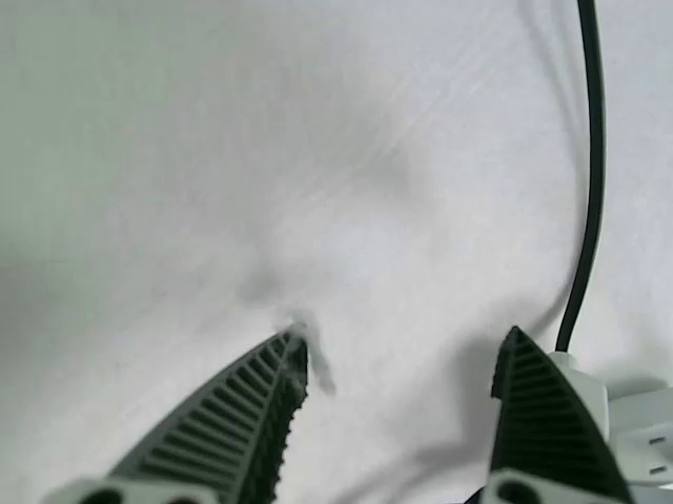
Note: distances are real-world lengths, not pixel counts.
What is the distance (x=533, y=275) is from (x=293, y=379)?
0.097 m

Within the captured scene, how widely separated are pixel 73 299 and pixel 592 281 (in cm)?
17.0

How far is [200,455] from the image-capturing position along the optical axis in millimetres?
85

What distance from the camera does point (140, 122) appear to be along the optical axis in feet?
0.424

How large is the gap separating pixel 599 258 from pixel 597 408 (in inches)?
2.26

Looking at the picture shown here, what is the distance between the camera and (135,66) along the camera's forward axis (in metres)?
0.127

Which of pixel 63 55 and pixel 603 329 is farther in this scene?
pixel 603 329

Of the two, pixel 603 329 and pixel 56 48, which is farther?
pixel 603 329

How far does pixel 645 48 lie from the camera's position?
16.2cm

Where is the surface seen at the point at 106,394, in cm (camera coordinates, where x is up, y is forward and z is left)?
(-4.3, 13.7, 6.3)

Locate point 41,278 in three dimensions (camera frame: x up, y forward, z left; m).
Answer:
(-0.009, 0.129, 0.077)

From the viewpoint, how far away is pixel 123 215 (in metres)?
0.131

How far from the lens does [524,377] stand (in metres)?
0.103

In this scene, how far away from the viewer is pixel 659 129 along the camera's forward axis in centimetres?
16.9

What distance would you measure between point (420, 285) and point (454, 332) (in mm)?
21

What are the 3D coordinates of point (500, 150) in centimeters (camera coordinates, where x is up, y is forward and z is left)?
(3.1, 15.6, -5.6)

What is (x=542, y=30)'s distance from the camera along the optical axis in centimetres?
15.2

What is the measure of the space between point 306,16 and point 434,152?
0.182 feet

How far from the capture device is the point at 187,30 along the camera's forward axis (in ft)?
0.423

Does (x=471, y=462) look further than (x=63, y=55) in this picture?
Yes

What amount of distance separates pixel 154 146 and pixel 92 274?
39 mm
